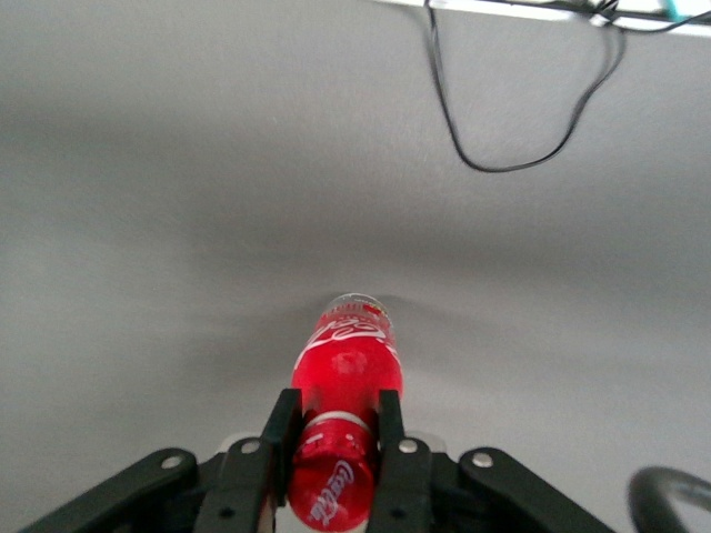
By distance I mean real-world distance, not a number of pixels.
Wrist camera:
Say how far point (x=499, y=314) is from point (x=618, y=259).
105 mm
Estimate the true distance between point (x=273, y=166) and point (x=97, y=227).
141 mm
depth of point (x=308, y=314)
332 mm
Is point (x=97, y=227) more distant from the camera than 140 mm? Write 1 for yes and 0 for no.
1
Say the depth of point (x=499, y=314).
339 mm
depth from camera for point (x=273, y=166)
321 mm
